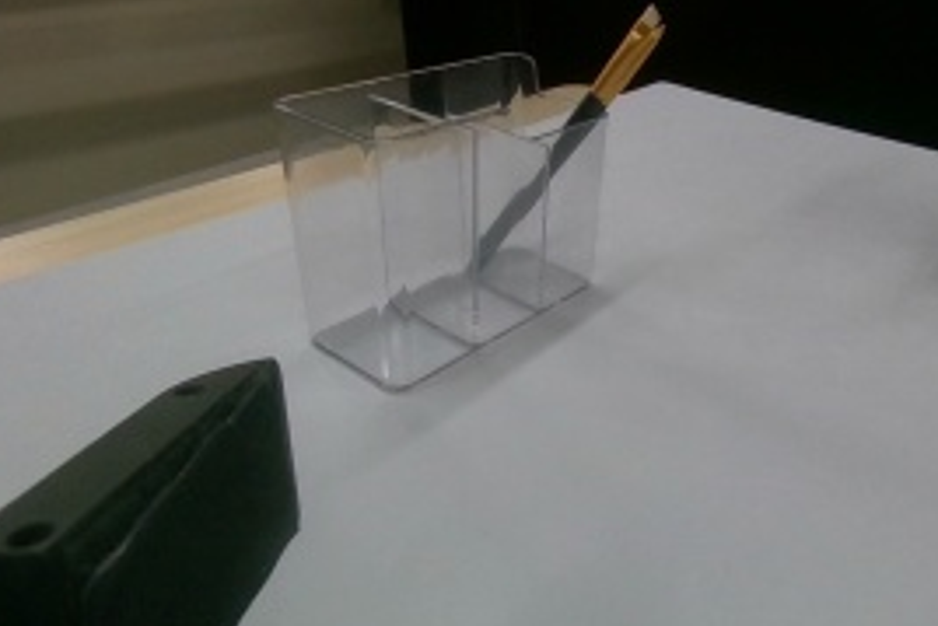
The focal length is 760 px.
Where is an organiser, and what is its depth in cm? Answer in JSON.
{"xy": [442, 215], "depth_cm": 27.2}
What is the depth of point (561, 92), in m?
0.741
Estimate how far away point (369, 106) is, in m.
0.286
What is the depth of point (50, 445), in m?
0.256
